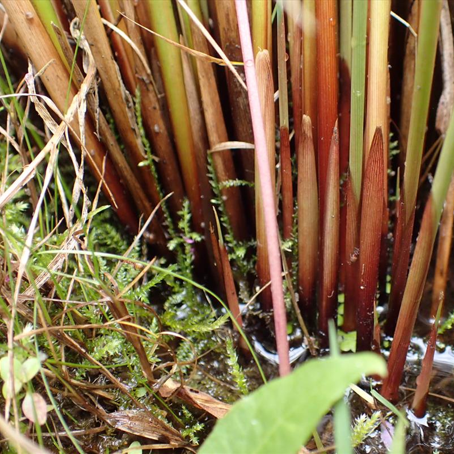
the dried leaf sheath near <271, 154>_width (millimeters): 5
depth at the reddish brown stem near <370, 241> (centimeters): 13.0
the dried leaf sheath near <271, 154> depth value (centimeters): 13.3
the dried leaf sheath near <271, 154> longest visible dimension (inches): 2.2
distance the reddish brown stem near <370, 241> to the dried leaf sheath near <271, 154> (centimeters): 2.8
